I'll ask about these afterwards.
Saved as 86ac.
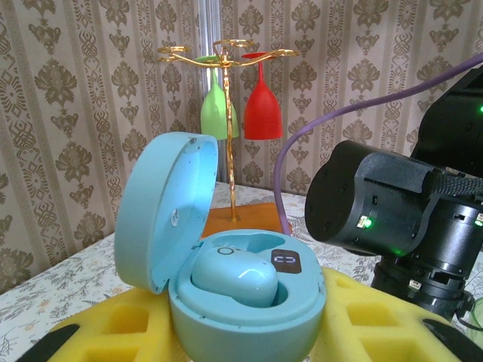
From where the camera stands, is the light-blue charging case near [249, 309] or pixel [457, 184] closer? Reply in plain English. The light-blue charging case near [249, 309] is closest.
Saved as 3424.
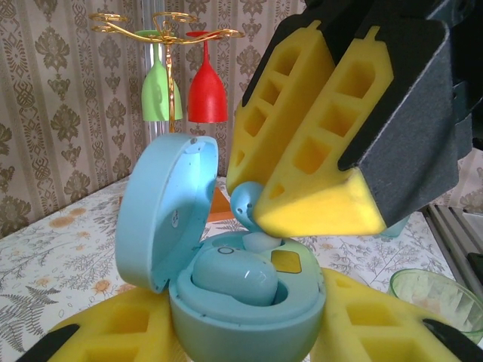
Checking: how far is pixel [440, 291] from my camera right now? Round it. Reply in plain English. Estimated at 12in.
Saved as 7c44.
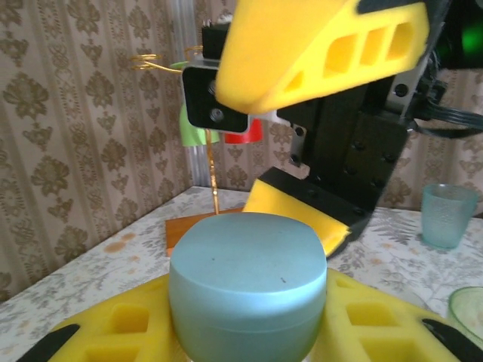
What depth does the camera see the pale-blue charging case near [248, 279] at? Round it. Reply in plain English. Depth: 2in.
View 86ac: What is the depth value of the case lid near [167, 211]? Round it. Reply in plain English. Its depth is about 3in.
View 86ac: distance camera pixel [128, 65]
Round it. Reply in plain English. Close to 23in.
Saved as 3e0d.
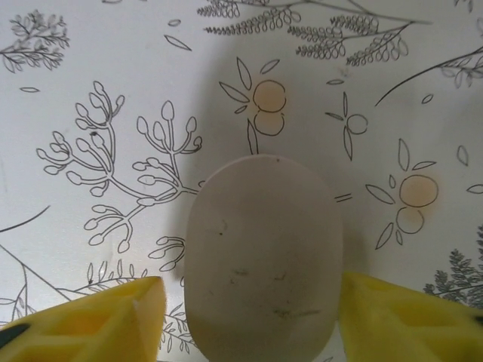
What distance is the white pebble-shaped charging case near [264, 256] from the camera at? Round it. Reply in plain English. About 3in.
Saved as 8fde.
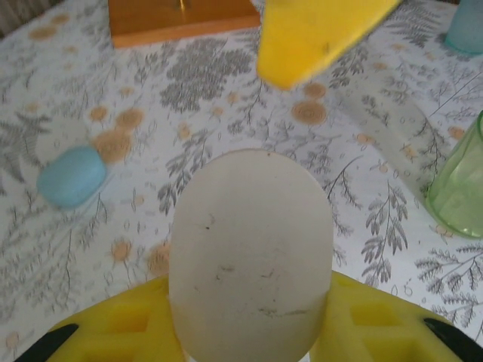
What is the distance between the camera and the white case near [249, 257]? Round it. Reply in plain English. Roughly 3in from the viewpoint.
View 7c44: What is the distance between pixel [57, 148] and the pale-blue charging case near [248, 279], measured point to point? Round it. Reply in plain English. About 23in apart.
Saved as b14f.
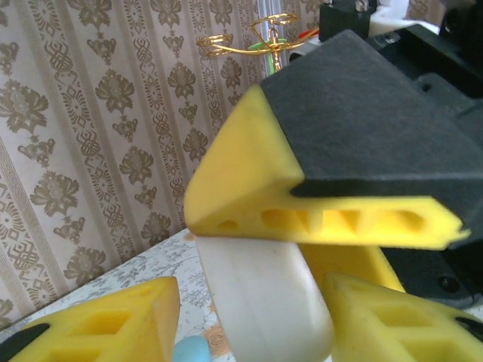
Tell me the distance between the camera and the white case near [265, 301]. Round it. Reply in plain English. The white case near [265, 301] sits about 3in away.
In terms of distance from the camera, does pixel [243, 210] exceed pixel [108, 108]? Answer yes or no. no
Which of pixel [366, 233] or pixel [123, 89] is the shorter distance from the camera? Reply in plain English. The closer one is pixel [366, 233].
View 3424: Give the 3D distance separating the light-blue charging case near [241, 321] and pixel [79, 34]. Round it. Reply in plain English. roughly 27in
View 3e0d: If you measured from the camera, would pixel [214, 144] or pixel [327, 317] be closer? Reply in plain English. Looks like pixel [327, 317].
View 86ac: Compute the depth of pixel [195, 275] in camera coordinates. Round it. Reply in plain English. I'd estimate 3in.
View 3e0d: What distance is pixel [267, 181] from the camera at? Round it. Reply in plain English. Estimated at 3in.
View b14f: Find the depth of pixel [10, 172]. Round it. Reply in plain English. 16in or so.
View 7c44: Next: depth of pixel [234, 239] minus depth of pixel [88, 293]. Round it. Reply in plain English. About -15in.
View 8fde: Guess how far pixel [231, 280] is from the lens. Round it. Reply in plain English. Its depth is about 3in.
